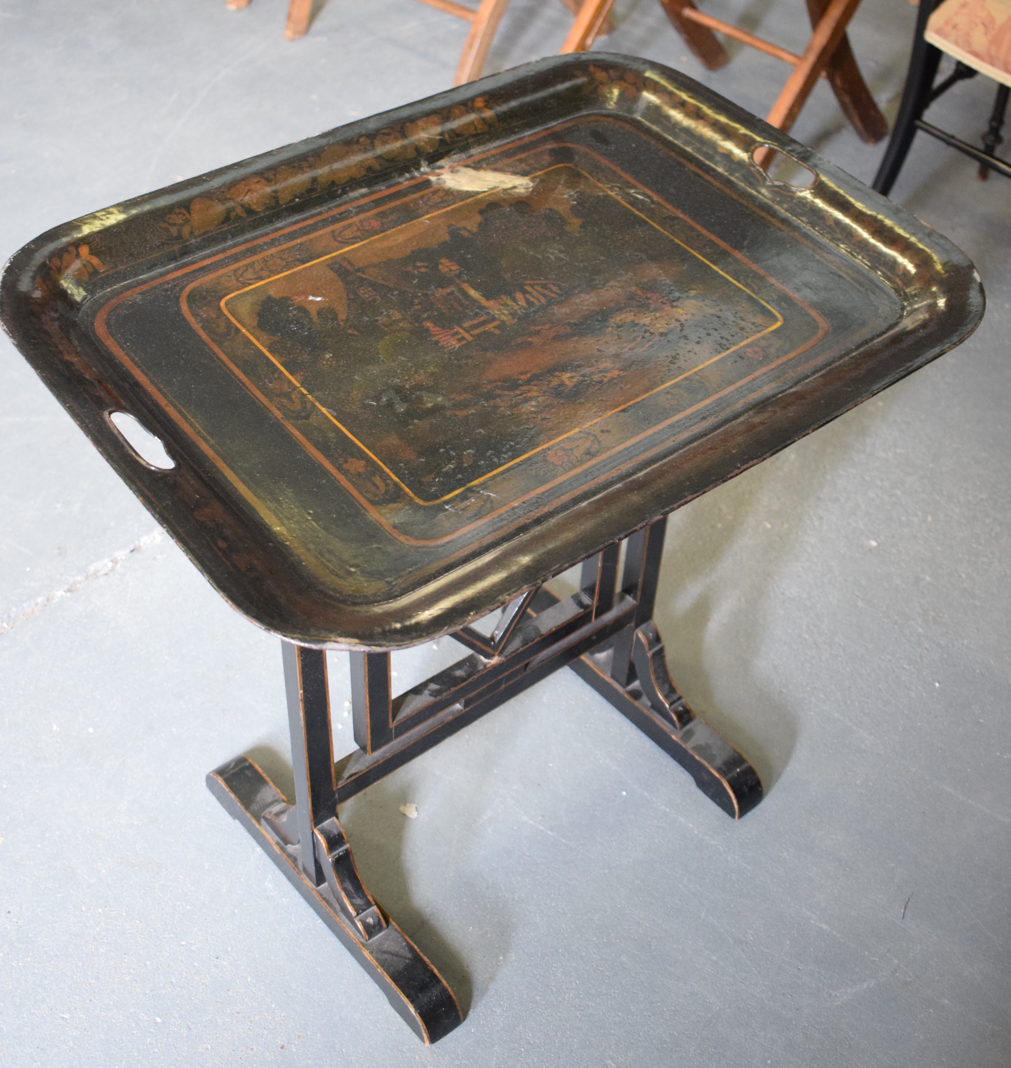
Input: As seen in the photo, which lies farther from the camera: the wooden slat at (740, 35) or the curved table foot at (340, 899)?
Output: The wooden slat
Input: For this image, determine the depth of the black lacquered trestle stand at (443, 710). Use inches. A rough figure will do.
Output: 70 in
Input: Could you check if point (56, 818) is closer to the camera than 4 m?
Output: Yes
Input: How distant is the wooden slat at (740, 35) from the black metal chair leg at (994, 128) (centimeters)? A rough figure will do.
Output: 43 cm
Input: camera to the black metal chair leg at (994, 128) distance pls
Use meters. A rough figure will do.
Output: 2.71 m
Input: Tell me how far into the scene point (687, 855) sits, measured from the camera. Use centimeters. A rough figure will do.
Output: 196 cm
